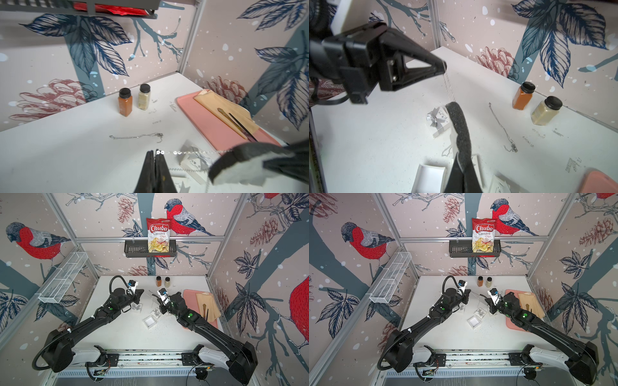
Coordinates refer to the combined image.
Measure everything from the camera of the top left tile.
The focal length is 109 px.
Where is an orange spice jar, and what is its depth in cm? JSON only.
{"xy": [125, 103], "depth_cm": 39.8}
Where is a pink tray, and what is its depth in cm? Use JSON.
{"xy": [209, 120], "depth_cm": 48.7}
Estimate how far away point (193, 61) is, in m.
0.758
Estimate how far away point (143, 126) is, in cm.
42.6
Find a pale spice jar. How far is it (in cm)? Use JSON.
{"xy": [144, 98], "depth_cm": 44.1}
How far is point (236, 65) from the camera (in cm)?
56.9
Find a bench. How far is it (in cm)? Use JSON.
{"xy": [66, 150], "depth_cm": 32.7}
